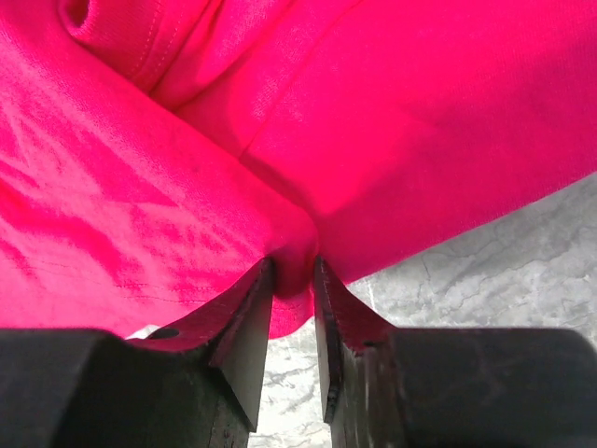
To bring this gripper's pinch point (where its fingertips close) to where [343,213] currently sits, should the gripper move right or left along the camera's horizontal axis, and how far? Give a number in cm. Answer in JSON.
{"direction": "right", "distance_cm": 1.9}

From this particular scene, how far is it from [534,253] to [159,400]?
0.424 feet

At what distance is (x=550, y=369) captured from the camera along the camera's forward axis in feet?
0.10

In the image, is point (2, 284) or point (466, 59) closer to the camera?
point (466, 59)

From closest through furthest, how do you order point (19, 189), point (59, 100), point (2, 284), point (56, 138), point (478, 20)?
point (478, 20)
point (59, 100)
point (56, 138)
point (19, 189)
point (2, 284)

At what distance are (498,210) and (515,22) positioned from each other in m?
0.06

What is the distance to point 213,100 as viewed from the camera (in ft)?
0.43

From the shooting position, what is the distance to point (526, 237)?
0.419ft

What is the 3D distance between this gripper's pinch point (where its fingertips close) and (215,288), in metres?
0.04

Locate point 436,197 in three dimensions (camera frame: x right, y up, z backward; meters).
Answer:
(0.044, 0.008, -0.124)

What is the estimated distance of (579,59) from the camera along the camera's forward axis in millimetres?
98

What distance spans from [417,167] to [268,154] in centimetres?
5.2

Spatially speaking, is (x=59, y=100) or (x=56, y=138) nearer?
(x=59, y=100)

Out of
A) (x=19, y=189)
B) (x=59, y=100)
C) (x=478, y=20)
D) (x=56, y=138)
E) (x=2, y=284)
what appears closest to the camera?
(x=478, y=20)

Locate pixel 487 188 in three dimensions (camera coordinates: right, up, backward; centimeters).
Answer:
(5.9, 1.1, -11.8)

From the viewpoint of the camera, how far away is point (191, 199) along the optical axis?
134mm

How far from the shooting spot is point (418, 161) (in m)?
0.12

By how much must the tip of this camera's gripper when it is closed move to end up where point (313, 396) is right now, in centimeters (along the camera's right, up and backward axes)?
(1.0, -7.4, -4.5)

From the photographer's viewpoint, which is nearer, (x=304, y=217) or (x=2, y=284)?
(x=304, y=217)

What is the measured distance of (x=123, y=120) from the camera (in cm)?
12.4

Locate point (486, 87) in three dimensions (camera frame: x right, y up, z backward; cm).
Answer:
(5.3, 3.9, -10.6)

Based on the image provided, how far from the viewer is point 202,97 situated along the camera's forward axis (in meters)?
0.13

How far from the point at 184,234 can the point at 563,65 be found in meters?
0.15

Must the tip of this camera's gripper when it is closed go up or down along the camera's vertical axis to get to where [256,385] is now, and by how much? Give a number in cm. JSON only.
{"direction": "down", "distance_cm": 3.3}

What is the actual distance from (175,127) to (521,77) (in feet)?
0.36

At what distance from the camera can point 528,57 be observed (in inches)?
3.94

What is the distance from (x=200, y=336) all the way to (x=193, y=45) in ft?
0.31
